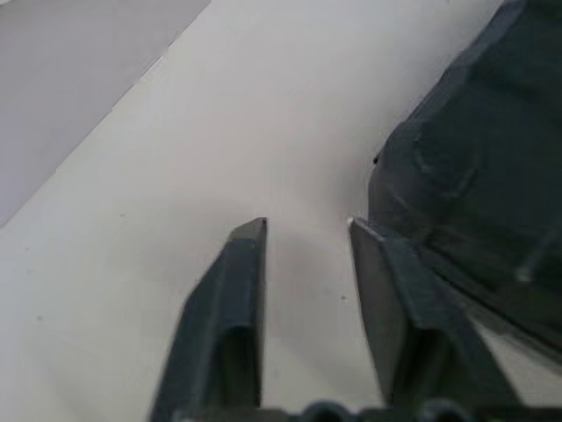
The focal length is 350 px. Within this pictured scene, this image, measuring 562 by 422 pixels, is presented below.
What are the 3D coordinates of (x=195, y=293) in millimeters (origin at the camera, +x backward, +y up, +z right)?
(-69, -16, -17)

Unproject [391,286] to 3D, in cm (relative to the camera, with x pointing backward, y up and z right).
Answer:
(-6.8, -1.4, 2.2)

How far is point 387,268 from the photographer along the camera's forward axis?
0.07 meters

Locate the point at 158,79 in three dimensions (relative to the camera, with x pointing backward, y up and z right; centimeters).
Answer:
(-21.1, 8.1, -7.4)

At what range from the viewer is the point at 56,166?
0.635ft

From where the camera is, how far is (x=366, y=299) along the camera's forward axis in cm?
8.5

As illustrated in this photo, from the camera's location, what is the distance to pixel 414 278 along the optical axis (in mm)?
68

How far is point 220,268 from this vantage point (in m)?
0.07

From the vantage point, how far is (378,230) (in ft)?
0.28

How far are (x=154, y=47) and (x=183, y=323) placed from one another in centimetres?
21.3

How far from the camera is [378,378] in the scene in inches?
3.02

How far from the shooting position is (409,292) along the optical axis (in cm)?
6.5

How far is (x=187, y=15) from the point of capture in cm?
23.3
